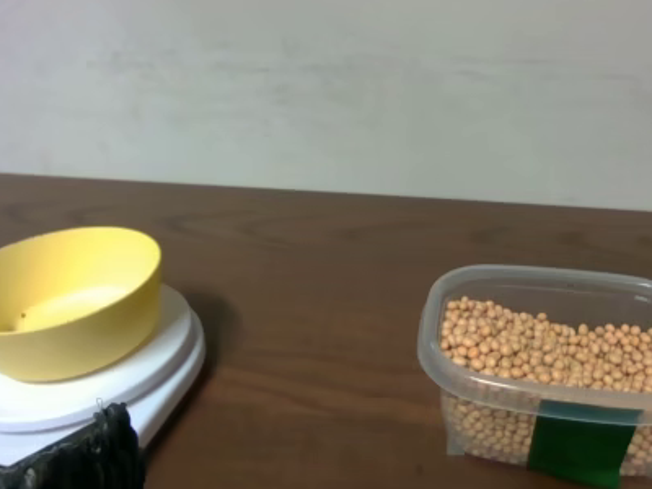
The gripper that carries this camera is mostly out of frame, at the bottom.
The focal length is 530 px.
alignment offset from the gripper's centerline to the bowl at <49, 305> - 23 cm left / 9 cm down
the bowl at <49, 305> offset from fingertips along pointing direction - 23 cm
